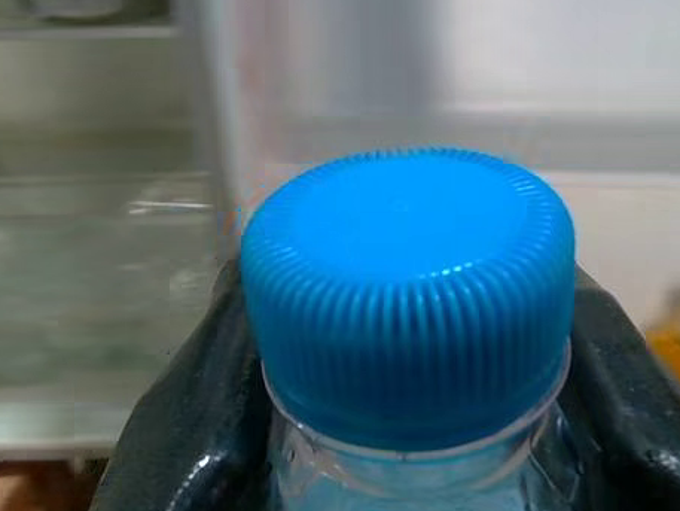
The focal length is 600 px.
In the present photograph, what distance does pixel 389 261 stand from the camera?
0.057m

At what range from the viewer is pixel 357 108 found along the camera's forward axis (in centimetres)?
36.7

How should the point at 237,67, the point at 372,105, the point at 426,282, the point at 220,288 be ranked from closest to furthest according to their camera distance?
the point at 426,282 < the point at 220,288 < the point at 237,67 < the point at 372,105

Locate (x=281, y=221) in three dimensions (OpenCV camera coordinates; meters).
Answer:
(-0.006, -0.004, 0.064)

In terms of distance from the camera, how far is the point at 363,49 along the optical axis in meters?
0.349

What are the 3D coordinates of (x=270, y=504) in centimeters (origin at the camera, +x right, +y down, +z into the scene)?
(-0.8, 2.7, 6.8)

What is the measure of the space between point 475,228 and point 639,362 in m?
0.025

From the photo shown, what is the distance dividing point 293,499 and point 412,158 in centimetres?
4.1

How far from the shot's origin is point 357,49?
350 millimetres

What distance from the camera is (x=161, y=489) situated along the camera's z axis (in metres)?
0.057

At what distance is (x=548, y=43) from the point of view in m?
0.333

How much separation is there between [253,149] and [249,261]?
259 millimetres

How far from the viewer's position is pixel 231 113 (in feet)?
0.983

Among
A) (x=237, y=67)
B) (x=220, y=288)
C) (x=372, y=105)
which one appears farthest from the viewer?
(x=372, y=105)

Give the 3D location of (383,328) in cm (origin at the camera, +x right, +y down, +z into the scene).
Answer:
(0.4, 0.6, 5.3)

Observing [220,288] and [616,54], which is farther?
[616,54]

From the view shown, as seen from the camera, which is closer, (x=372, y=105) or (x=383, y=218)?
(x=383, y=218)

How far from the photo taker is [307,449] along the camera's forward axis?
0.064m

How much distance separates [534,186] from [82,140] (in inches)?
34.07

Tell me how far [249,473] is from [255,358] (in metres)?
0.012

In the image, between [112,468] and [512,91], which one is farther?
[512,91]

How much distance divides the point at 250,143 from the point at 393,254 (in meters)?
0.264

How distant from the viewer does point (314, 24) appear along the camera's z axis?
34.4 centimetres
